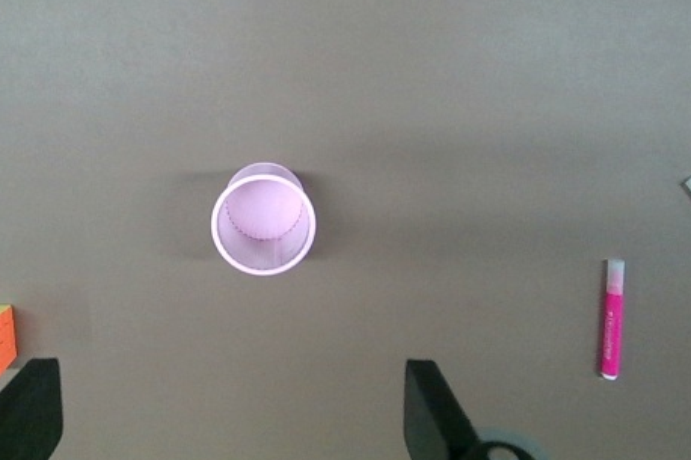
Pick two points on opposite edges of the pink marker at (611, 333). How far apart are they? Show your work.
Actual size ~ 13.1 cm
Edge pixels: (609, 379), (616, 260)
Apparent size = sqrt((616 - 609)**2 + (379 - 260)**2) = 119 px
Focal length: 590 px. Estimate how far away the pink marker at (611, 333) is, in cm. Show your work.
Distance from the camera = focal length * actual size / apparent size = 590 * 13.1 / 119 = 64.9 cm
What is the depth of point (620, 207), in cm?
60.5
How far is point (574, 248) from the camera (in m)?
0.61
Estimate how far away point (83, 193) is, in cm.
60.0
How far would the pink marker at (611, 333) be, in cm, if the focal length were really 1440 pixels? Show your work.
Distance from the camera = focal length * actual size / apparent size = 1440 * 13.1 / 119 = 158.5 cm
